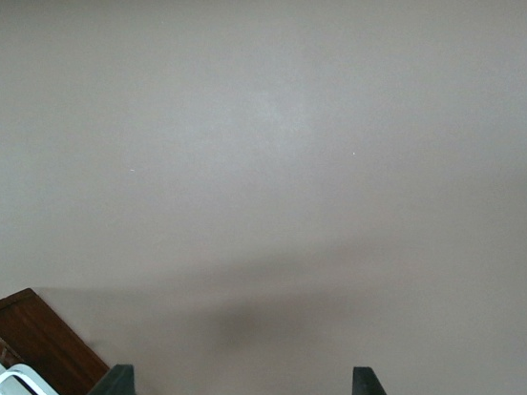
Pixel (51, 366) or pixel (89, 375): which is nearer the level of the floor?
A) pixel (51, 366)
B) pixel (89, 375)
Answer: B
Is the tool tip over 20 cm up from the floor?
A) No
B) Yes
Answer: B
